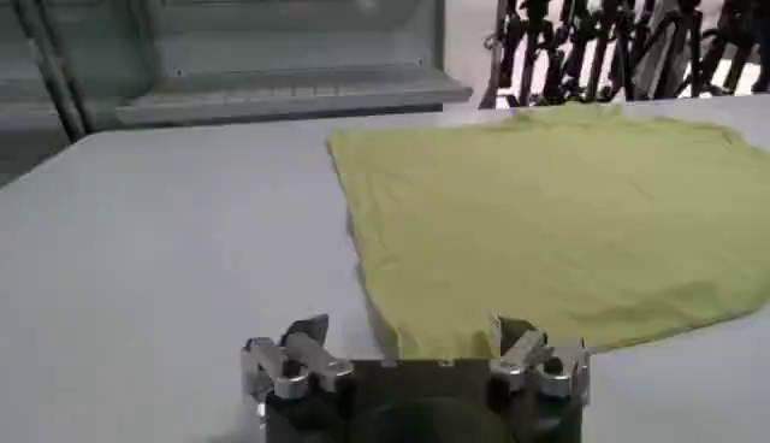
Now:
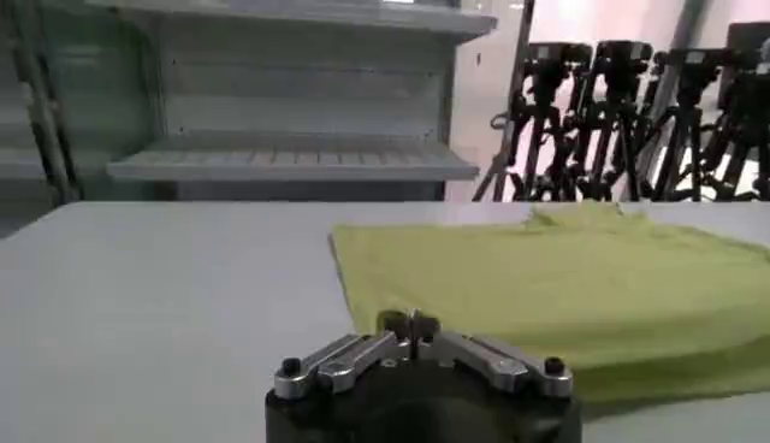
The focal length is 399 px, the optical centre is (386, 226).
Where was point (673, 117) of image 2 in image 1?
[672, 23]
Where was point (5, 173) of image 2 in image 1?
[24, 124]
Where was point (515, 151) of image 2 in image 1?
[510, 72]
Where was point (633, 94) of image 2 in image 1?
[630, 1]
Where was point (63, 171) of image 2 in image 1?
[77, 120]
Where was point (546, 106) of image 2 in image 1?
[539, 21]
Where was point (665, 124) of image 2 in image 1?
[664, 32]
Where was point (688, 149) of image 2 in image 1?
[688, 57]
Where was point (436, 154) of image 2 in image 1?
[430, 79]
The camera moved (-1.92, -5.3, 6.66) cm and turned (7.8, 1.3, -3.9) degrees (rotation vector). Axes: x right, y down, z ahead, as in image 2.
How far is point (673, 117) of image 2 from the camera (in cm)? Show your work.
Same point in image 1: (672, 23)
Lens distortion: small
Without the rotation = (672, 23) rotated by (-7.8, -1.3, 3.9) degrees = (654, 108)
Disparity in x = 654 - 673 = -19 px
Pixels from centre = 654 - 386 = 268 px
Depth = (focal length × move right - pixels from centre × move ahead) / disparity = (399 × (-1.92) - 268 × 6.66) / (-19) = (-766.08 - 1784.88) / (-19) = -2550.96 / (-19) = 134.3 cm
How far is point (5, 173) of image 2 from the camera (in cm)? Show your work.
Same point in image 1: (24, 124)
Lens distortion: small
Without the rotation = (24, 124) rotated by (-7.8, -1.3, 3.9) degrees = (24, 155)
Disparity in x = 24 - 5 = 19 px
Pixels from centre = 24 - 386 = -362 px
Depth = (focal length × move right - pixels from centre × move ahead) / disparity = (399 × (-1.92) - (-362) × 6.66) / 19 = (-766.08 - (-2410.92)) / 19 = 1644.84 / 19 = 86.6 cm
